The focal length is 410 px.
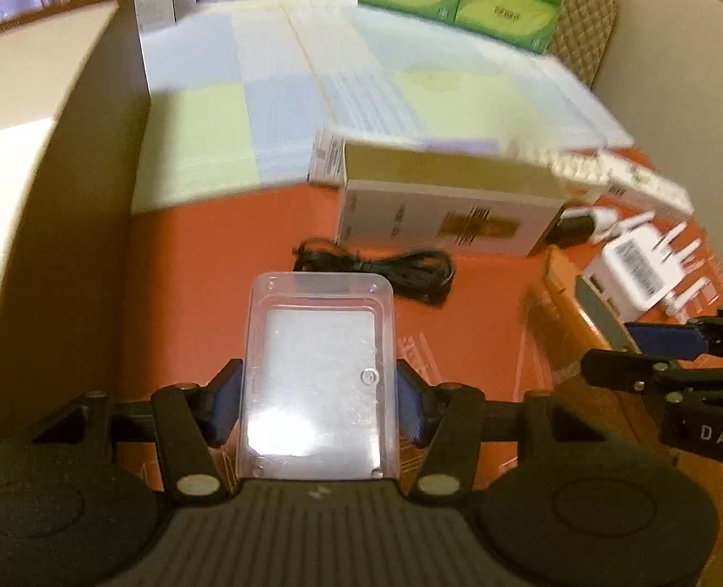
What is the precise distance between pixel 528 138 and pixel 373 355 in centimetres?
31.2

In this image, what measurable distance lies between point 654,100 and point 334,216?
2.997ft

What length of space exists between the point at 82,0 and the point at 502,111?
396 mm

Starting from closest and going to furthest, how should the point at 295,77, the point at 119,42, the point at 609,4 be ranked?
1. the point at 119,42
2. the point at 295,77
3. the point at 609,4

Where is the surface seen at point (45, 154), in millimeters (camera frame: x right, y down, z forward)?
(-120, -52, 115)

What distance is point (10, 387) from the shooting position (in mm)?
86

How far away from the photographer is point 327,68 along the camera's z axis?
362 millimetres

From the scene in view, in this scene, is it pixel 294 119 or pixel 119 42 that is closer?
pixel 119 42

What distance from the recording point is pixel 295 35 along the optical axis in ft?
1.279

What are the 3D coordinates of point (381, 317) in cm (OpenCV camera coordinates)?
(0.7, 0.9, 15.1)

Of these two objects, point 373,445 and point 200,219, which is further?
point 200,219

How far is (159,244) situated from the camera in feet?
0.788

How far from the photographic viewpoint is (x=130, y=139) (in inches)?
9.51

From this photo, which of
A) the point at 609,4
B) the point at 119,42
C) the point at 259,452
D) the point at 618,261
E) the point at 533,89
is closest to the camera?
the point at 259,452

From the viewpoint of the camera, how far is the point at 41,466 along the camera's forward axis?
0.053m

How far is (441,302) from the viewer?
9.87 inches

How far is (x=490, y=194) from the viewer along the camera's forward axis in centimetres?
22.5

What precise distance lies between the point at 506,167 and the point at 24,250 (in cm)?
25.3

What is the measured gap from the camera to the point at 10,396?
85mm

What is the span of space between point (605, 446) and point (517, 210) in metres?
0.192

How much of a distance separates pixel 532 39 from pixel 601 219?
0.316 metres

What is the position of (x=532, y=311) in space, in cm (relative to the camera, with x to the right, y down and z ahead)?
(11.4, 1.3, 25.7)

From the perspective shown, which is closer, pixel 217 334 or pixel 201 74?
pixel 217 334
